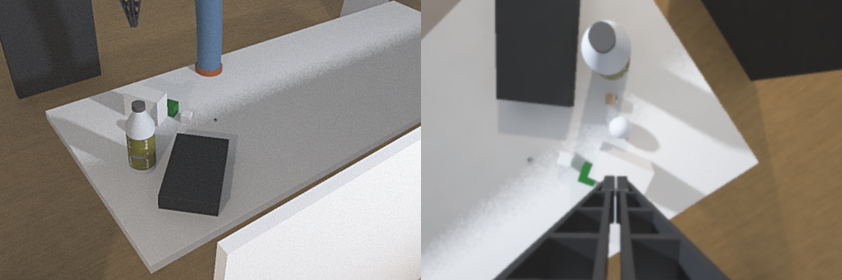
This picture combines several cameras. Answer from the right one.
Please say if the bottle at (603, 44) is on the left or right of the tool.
Going by the photo, left.

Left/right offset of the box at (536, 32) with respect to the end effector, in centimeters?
Looks like 13.4 cm to the left.

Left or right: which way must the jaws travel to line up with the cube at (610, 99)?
I'm going with left.

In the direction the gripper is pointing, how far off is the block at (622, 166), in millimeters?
It's 228 mm.

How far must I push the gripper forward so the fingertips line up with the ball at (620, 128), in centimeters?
26.3 cm along the approach axis.

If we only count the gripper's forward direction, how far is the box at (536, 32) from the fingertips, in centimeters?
Around 26.4 cm to go.

